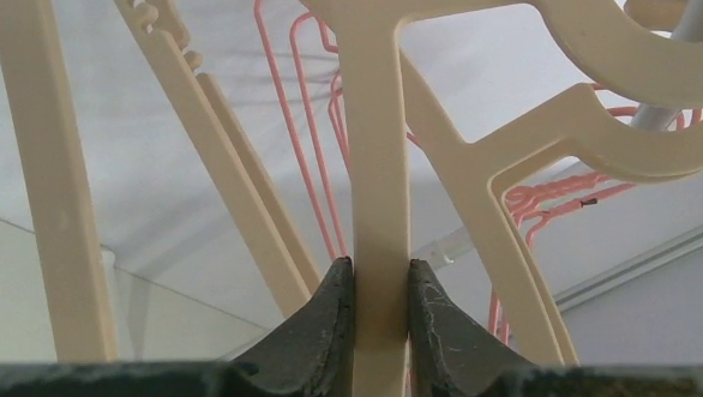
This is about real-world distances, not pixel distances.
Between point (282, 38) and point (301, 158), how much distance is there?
140 mm

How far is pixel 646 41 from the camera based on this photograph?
0.421 ft

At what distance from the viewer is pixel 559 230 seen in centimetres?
77.2

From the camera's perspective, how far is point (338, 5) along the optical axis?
0.137m

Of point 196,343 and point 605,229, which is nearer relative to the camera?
point 196,343

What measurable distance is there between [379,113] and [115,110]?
402mm

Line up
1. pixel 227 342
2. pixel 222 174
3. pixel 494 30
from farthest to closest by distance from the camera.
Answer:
pixel 227 342 → pixel 494 30 → pixel 222 174

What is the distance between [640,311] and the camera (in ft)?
2.781

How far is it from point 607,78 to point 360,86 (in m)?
0.065

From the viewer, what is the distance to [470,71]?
49.7cm

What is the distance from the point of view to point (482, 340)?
86mm

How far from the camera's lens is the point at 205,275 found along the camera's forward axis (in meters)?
0.672

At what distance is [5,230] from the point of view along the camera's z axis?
1.749ft

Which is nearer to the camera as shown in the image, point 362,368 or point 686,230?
point 362,368

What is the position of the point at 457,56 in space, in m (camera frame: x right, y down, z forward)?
(0.101, -0.133, 0.482)

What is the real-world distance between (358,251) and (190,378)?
0.102 m

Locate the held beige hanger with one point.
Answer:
(379, 160)

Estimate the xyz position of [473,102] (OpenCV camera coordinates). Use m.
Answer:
(0.127, -0.099, 0.529)
